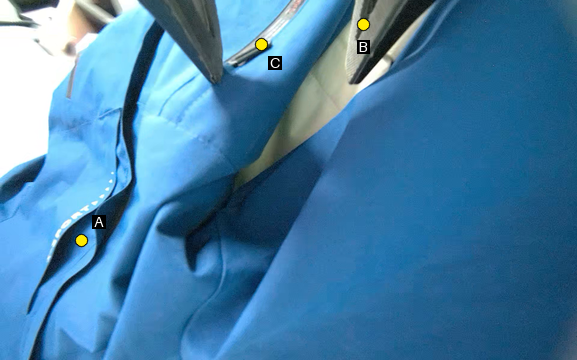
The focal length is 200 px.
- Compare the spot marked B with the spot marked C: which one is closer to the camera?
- the spot marked B
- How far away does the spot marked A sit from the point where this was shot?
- 140 mm
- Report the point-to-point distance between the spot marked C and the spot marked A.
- 170 mm
